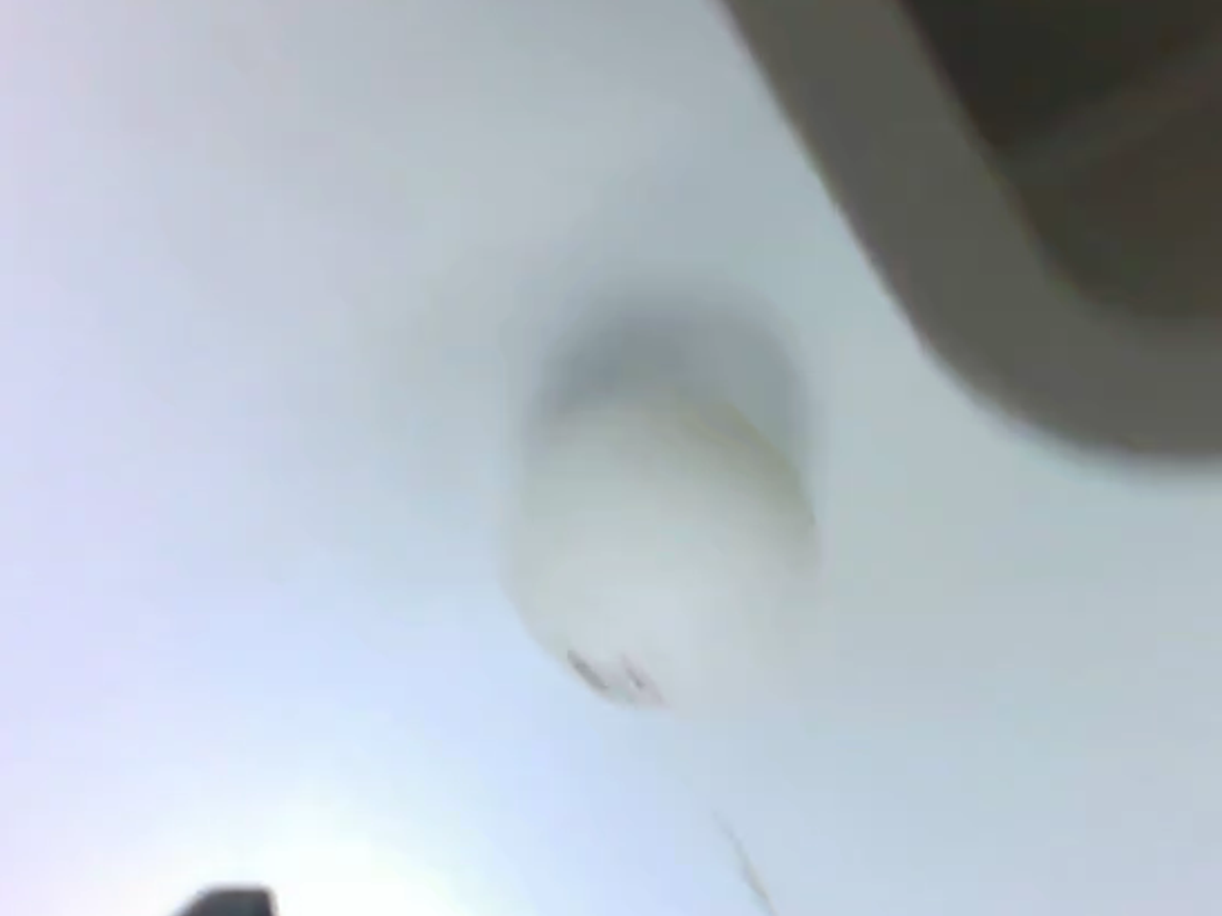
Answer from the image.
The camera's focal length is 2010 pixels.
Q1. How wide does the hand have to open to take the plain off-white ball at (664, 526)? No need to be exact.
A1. The physical width of the plain off-white ball at (664, 526) comes out to 43 millimeters.

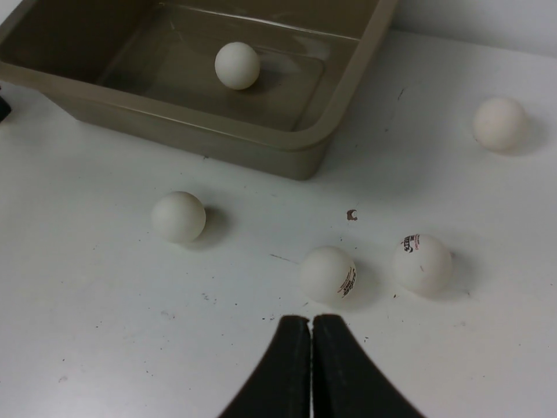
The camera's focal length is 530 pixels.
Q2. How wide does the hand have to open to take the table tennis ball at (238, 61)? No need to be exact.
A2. The physical width of the table tennis ball at (238, 61) comes out to 39 millimeters.

